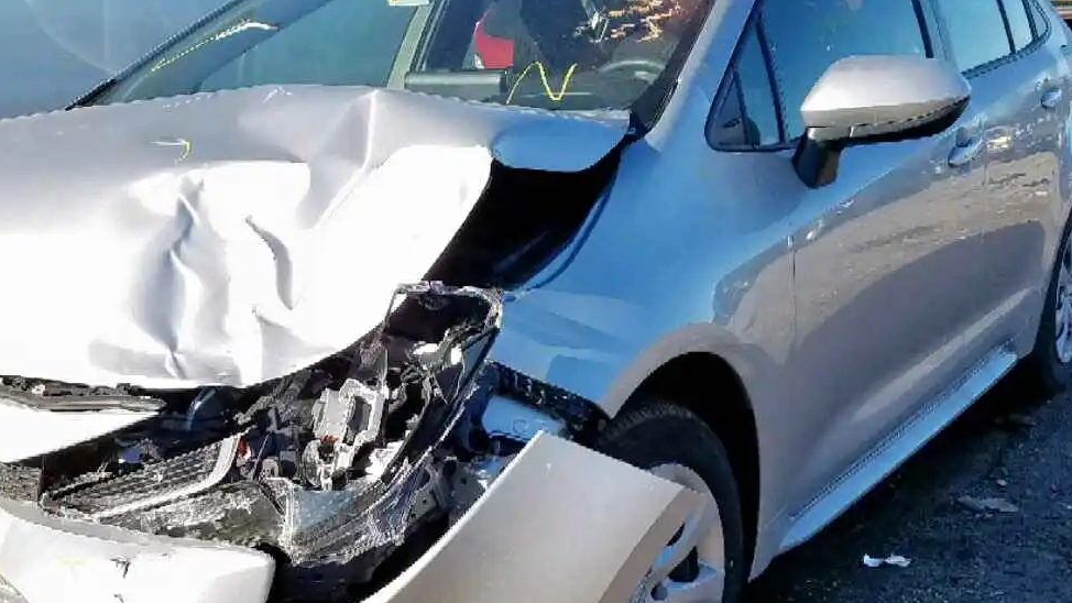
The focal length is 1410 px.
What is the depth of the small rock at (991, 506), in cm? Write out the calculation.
Edges: (959, 504), (1017, 507)
True size ≈ 16.5 cm
Size in pixels = √((1017 − 959)² + (507 − 504)²) = 58 px
Distance from the camera = focal length × true size ÷ size in pixels = 1410 × 16.5 ÷ 58 = 401.1 cm
